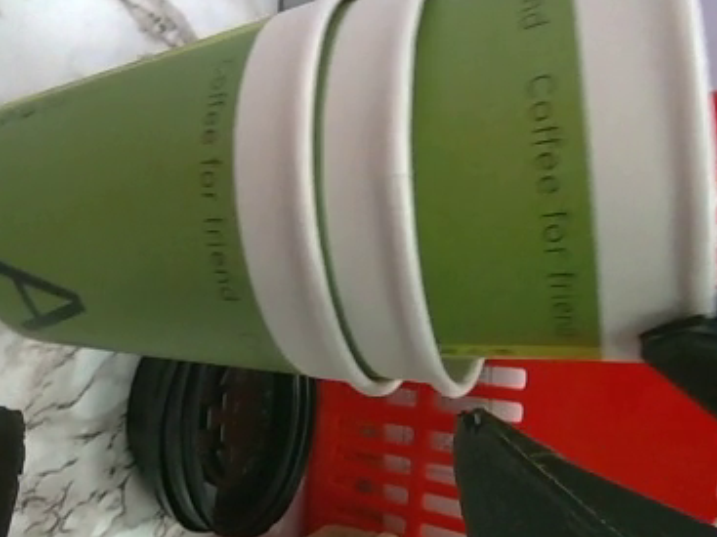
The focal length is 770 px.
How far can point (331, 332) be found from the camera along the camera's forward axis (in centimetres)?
14.1

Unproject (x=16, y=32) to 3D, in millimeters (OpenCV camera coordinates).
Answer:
(-98, -68, 213)

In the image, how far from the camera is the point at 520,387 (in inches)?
13.26

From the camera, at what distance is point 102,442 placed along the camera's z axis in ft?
0.832

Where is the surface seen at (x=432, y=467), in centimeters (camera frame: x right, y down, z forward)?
(3.4, 9.4, 35.9)

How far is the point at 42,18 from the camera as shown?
22.2 centimetres

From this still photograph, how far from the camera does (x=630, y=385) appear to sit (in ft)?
1.026

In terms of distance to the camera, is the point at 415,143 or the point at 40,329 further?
the point at 40,329

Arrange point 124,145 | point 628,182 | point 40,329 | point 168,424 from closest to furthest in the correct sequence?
point 628,182 < point 124,145 < point 40,329 < point 168,424

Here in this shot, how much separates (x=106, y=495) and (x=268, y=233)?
0.540ft

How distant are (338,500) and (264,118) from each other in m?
0.283

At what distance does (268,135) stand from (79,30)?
0.437 ft

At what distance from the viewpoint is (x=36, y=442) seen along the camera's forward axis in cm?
22.6

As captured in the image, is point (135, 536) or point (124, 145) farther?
point (135, 536)

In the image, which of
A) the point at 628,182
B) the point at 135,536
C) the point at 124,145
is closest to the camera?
the point at 628,182

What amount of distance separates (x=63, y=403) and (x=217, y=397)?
6.1 cm

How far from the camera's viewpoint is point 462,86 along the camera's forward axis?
0.425ft

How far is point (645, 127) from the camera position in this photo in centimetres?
12.0

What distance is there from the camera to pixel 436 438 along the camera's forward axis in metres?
0.358

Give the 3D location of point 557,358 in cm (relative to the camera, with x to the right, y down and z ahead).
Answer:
(3.7, 1.7, 14.7)

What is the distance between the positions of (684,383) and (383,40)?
0.254 feet

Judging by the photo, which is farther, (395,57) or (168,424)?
(168,424)

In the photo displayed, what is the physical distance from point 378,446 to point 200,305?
0.779 feet
